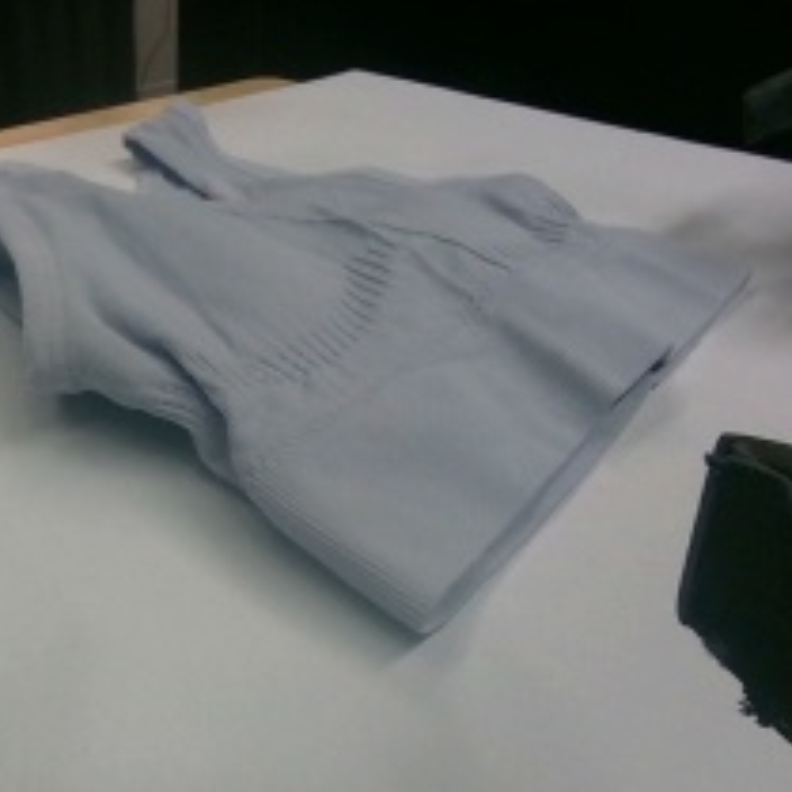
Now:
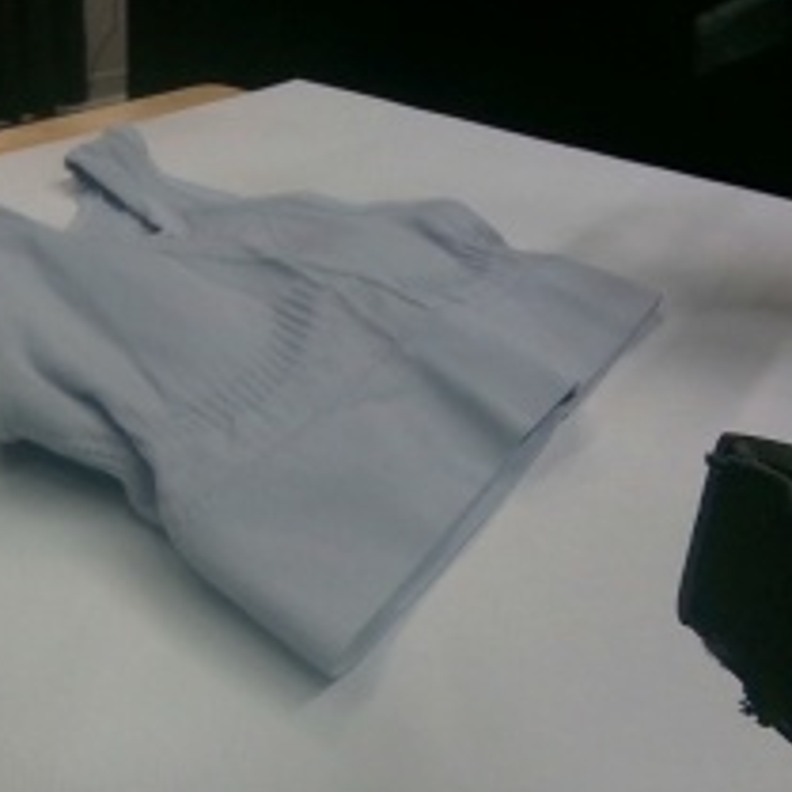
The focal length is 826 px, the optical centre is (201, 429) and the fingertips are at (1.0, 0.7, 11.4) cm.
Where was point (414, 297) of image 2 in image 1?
[495, 259]
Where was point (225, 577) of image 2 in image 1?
[304, 527]
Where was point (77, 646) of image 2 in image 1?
[145, 598]
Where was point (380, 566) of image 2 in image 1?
[468, 524]
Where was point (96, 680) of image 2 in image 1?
[165, 632]
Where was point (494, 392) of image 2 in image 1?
[583, 354]
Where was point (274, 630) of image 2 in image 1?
[358, 584]
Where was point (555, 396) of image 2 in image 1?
[644, 363]
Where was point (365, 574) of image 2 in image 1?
[453, 531]
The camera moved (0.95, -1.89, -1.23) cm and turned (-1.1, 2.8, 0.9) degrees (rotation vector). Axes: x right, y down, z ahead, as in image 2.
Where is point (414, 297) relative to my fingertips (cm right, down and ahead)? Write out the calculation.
In image 1: (495, 259)
Lens distortion: small
Without the rotation = (495, 259) rotated by (1.1, -2.8, -0.9) degrees = (449, 241)
Disparity in y = 241 − 297 = -56 px
Pixels from centre = 241 − 429 = -188 px
Depth = (focal length × move down − pixels from centre × move ahead) / disparity = (826 × (-1.89) − (-188) × (-1.23)) / (-56) = (-1561.14 − 231.24) / (-56) = -1792.38 / (-56) = 32.0 cm
Right of the camera = (x − centre x) × depth / focal length = (414 − 201) × 32.0 / 826 = 8.3 cm
Down from the camera = (y − centre y) × depth / focal length = (297 − 429) × 32.0 / 826 = -5.1 cm
From the fingertips = (right, down, depth) − fingertips = (8.3, -5.1, 32.0) − (1.0, 0.7, 11.4) = (7.3, -5.8, 20.6) cm
Between the fingers? no
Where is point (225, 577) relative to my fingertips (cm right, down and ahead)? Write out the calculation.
In image 1: (304, 527)
Lens distortion: small
Without the rotation = (304, 527) rotated by (1.1, -2.8, -0.9) degrees = (264, 509)
Disparity in y = 509 − 577 = -68 px
Pixels from centre = 509 − 429 = 80 px
Depth = (focal length × move down − pixels from centre × move ahead) / disparity = (826 × (-1.89) − 80 × (-1.23)) / (-68) = (-1561.14 − (-98.4)) / (-68) = -1462.74 / (-68) = 21.5 cm
Right of the camera = (x − centre x) × depth / focal length = (225 − 201) × 21.5 / 826 = 0.6 cm
Down from the camera = (y − centre y) × depth / focal length = (577 − 429) × 21.5 / 826 = 3.9 cm
From the fingertips = (right, down, depth) − fingertips = (0.6, 3.9, 21.5) − (1.0, 0.7, 11.4) = (-0.4, 3.2, 10.1) cm
Between the fingers? no
